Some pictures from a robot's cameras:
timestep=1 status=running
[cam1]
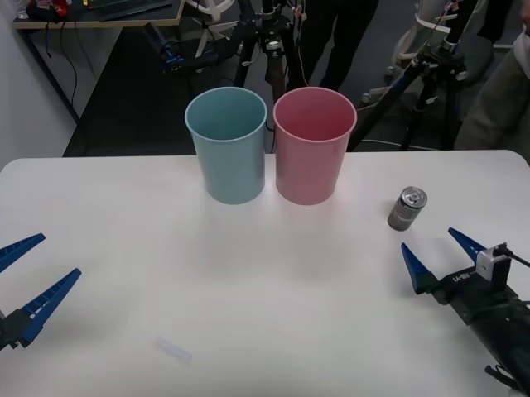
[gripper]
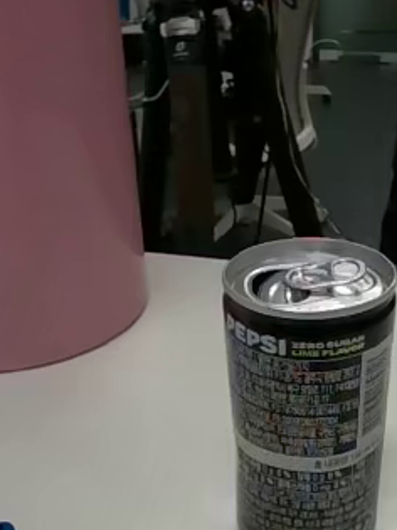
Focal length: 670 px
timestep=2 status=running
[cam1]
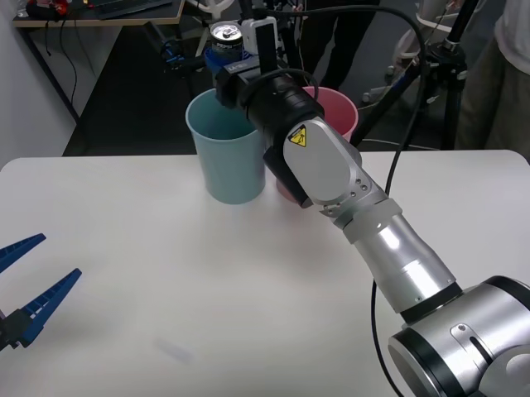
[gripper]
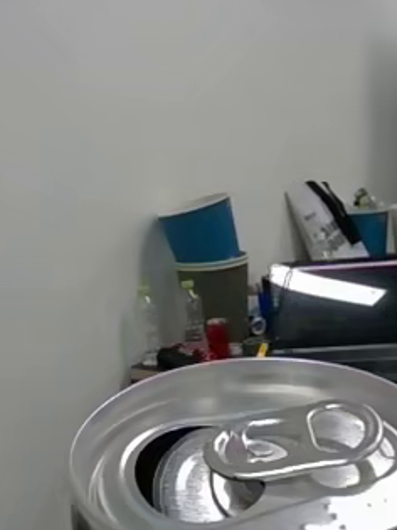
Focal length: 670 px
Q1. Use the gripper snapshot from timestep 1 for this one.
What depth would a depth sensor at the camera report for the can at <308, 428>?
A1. Relative to the camera, the can at <308, 428> sits at a depth of 18.9 cm.

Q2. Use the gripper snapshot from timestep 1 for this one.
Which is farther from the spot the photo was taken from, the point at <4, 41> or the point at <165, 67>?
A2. Of the point at <4, 41> and the point at <165, 67>, the more remote from the camera is the point at <165, 67>.

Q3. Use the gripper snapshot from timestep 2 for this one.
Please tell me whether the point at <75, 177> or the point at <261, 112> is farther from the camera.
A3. Between the point at <75, 177> and the point at <261, 112>, the object deeper in the scene is the point at <261, 112>.

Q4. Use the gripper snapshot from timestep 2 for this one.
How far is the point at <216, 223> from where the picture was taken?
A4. Relative to the camera, the point at <216, 223> sits at a depth of 170.0 cm.

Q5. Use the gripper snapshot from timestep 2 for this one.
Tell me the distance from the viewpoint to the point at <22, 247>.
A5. The point at <22, 247> has a depth from the camera of 143.5 cm.

